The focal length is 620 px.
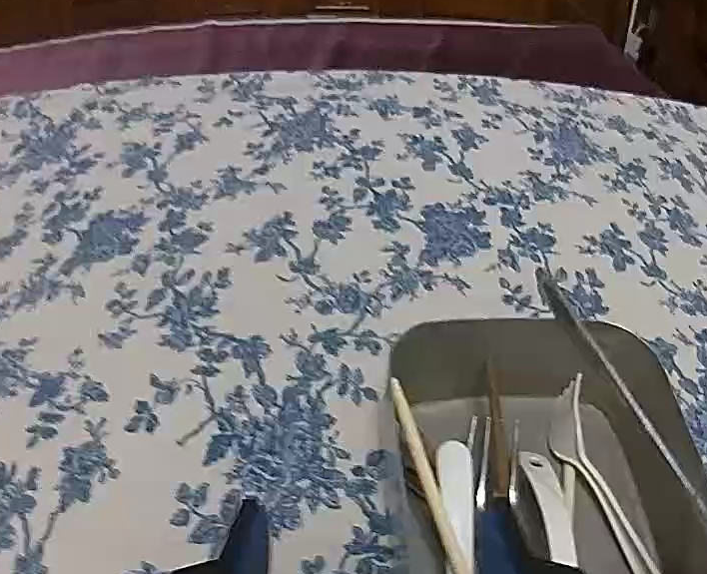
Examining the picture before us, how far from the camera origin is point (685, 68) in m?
0.883

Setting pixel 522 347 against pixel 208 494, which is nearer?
pixel 208 494

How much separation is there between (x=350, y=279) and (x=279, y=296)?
43 mm

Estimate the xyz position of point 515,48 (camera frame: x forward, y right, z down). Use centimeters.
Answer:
(101.4, 28.2, -43.2)

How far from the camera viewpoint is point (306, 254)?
0.375 metres

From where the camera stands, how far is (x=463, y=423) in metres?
0.278

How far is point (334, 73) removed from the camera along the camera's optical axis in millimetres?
598

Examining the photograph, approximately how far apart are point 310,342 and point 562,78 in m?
0.804

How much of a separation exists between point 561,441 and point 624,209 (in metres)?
0.239

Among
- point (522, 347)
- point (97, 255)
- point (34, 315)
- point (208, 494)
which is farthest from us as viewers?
point (97, 255)

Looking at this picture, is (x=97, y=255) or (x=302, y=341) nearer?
(x=302, y=341)

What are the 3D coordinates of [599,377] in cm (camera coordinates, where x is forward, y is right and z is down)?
(27.6, 11.8, 4.2)

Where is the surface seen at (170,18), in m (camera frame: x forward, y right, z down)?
(1.117, -0.367, -0.547)

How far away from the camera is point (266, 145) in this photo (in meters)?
0.481

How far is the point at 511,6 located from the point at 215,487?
45.83 inches

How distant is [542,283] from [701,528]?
0.189 meters

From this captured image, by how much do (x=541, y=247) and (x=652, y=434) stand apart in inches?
6.76

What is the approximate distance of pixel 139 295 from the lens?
1.129 ft

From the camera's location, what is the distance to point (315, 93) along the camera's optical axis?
0.561 meters

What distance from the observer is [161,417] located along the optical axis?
0.279 meters

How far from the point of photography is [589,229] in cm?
41.0

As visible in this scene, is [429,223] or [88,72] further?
[88,72]

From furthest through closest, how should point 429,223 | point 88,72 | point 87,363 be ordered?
point 88,72, point 429,223, point 87,363
